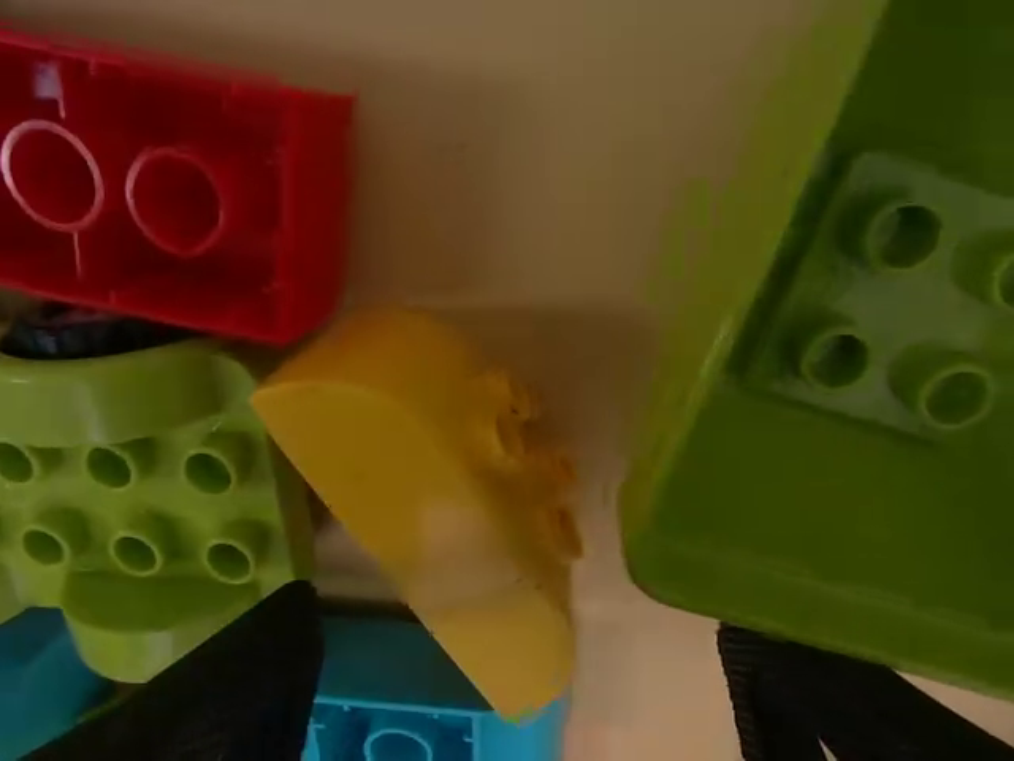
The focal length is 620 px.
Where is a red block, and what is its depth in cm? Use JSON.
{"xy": [178, 197], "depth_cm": 8.1}
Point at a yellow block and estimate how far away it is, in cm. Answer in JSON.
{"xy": [409, 436], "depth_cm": 7.7}
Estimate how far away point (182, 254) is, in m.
0.081
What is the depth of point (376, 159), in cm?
9.5
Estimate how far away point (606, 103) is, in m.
0.089
